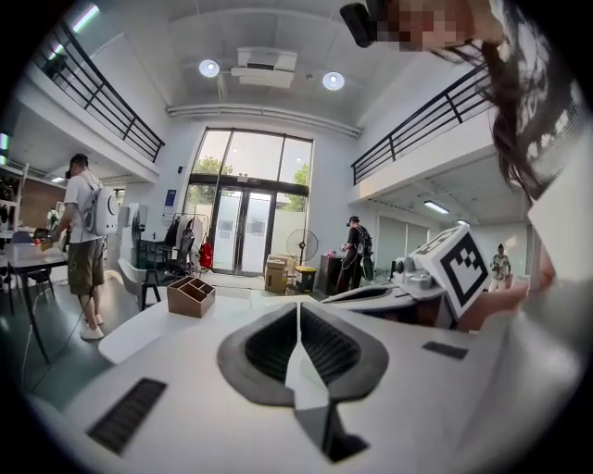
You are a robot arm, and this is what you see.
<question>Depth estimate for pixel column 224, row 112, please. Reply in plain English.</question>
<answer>Pixel column 224, row 112 lies at roughly 3.02 meters from the camera.</answer>
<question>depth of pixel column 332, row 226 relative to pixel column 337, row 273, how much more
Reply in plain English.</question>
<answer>The additional distance from the camera to pixel column 332, row 226, beyond pixel column 337, row 273, is 0.84 meters.</answer>
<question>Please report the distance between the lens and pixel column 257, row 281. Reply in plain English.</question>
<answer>Pixel column 257, row 281 has a depth from the camera of 3.20 meters.</answer>
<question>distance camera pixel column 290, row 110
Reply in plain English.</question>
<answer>Pixel column 290, row 110 lies at roughly 3.20 meters from the camera.</answer>
